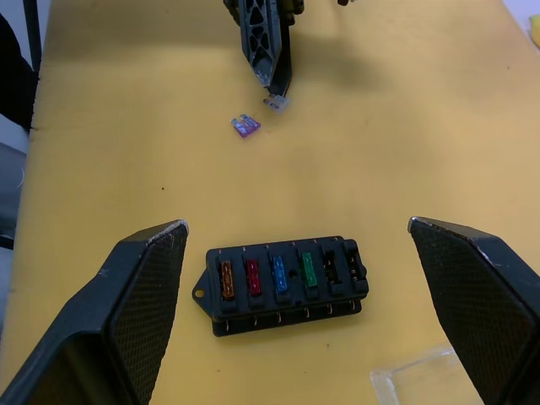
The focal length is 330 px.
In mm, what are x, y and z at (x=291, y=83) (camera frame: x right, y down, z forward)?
(18, -99, 281)

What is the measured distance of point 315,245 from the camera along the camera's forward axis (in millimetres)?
198

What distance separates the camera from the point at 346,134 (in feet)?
0.890

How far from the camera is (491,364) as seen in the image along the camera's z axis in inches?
2.68

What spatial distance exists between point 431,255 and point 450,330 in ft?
0.066

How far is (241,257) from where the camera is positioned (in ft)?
0.608

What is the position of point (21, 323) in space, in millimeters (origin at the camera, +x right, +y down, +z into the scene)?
(-133, 66, 175)

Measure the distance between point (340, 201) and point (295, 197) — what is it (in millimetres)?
34

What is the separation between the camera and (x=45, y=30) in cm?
25.9

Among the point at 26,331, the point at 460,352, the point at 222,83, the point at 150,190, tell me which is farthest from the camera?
the point at 222,83

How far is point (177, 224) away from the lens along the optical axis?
0.100 m

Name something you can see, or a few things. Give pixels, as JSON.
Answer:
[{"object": "clear cover", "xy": [413, 381]}]

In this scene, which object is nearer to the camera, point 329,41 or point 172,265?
point 172,265

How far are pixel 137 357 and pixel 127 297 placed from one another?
1.4cm

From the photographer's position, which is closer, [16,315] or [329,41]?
[16,315]

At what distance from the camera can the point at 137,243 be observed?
7.5cm

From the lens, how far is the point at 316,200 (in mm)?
239

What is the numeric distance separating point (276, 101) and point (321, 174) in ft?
0.235
